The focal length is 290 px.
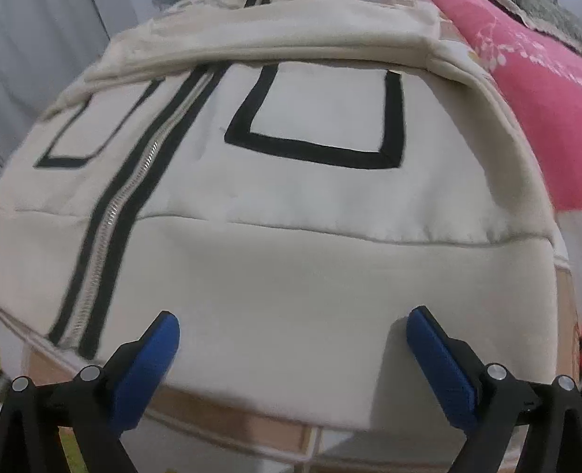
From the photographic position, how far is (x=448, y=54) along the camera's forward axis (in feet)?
0.630

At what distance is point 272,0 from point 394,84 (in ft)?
0.940

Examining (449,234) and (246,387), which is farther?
(449,234)

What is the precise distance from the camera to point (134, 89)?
0.246m

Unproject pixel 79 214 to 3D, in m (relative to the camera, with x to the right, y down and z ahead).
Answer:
(-0.146, -0.015, 0.161)

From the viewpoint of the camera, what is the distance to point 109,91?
25.4 cm

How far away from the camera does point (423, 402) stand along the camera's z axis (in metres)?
0.099

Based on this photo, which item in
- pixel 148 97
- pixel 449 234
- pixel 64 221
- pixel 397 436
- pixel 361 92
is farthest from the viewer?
pixel 148 97

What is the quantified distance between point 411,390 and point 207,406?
91 mm

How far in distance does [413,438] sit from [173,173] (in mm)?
194

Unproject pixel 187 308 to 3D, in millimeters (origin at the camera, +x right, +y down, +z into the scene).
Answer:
(-48, 34, 125)

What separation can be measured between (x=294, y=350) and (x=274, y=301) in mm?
23

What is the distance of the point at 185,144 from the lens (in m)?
0.184

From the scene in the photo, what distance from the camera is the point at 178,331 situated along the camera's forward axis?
4.24 inches

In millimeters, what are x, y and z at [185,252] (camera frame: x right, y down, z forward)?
(-54, 8, 141)

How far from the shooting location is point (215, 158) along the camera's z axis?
0.172 m

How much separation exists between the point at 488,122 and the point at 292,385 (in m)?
0.206

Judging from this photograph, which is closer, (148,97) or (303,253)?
(303,253)

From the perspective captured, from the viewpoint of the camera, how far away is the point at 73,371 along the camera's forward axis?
0.399ft

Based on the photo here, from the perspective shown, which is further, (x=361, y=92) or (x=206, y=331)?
(x=361, y=92)

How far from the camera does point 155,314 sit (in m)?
0.126

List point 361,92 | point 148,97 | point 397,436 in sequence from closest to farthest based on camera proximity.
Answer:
point 397,436
point 361,92
point 148,97
